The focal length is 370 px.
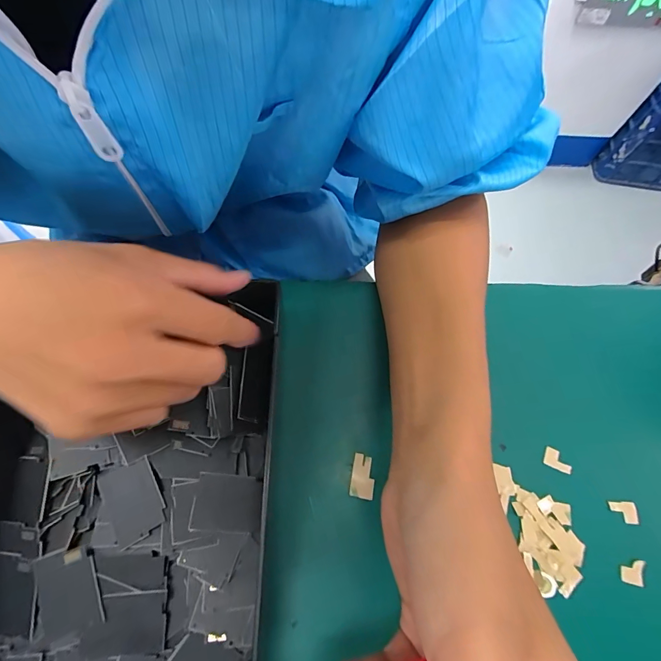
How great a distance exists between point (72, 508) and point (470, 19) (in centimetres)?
32.4

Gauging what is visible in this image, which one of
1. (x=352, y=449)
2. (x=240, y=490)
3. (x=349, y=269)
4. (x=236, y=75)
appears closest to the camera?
(x=236, y=75)

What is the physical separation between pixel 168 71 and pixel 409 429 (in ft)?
0.654

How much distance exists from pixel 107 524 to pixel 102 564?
0.020 meters

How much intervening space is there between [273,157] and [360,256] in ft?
0.543

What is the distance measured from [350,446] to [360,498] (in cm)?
3.4

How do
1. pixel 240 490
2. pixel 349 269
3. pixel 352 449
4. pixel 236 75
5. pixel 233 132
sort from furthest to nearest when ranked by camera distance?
pixel 349 269 > pixel 352 449 > pixel 240 490 > pixel 233 132 > pixel 236 75

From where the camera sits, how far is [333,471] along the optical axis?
25.5 cm

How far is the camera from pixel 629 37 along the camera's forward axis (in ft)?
3.654

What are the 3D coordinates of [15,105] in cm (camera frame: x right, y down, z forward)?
(-13.3, -9.5, 15.8)

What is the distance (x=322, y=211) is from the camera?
0.373 meters

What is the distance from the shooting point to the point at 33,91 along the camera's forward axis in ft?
0.497

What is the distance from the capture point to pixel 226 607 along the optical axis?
20.3 centimetres

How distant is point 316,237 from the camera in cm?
37.0

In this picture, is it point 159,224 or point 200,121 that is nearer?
point 200,121

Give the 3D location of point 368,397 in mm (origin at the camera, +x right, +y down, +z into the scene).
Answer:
(28, 49, 273)

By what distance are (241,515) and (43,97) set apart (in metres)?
0.224

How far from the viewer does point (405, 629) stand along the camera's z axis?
0.185 metres

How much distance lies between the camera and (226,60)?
168 millimetres

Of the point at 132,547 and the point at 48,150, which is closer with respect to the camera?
the point at 48,150

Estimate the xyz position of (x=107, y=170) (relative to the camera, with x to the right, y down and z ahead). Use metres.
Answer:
(-0.111, -0.080, 0.186)

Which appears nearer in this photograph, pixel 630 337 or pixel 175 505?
pixel 175 505

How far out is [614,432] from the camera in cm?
62.4
